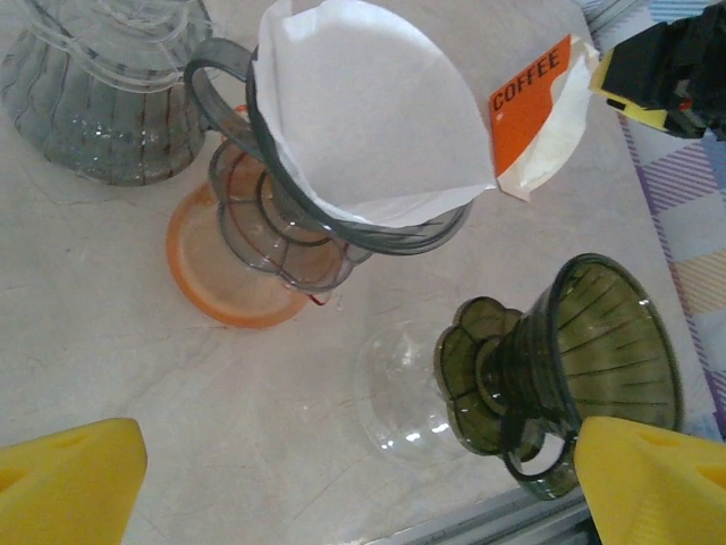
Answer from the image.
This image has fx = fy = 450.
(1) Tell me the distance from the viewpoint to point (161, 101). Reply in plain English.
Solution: 231 millimeters, roughly.
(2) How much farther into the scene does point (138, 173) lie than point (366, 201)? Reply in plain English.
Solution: Close to 45 millimeters.
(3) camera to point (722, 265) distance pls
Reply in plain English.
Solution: Depth: 670 millimeters.
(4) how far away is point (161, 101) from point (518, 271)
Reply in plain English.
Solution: Best guess: 371 millimeters.
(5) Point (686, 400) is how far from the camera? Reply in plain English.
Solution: Its depth is about 581 millimeters.
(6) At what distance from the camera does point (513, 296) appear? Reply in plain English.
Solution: 450 millimeters.
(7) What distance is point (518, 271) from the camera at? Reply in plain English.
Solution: The depth is 468 millimeters.
